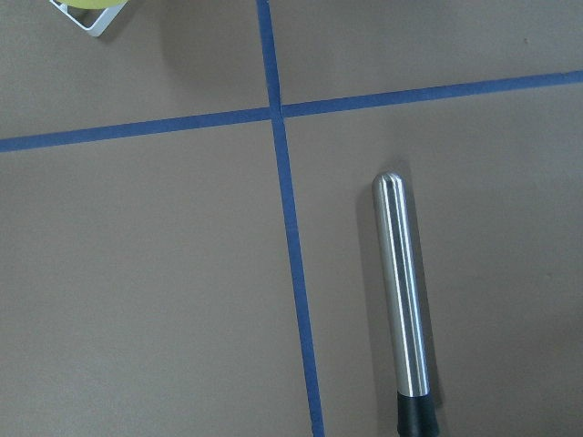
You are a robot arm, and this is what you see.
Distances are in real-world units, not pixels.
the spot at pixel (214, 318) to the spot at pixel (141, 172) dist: 12.8 cm
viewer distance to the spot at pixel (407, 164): 34.0 cm
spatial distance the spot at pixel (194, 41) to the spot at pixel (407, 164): 19.2 cm
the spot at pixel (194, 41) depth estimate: 32.5 cm
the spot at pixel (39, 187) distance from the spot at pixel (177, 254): 11.7 cm
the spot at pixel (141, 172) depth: 32.9 cm
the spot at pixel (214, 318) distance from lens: 33.9 cm
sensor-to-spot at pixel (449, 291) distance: 34.8 cm
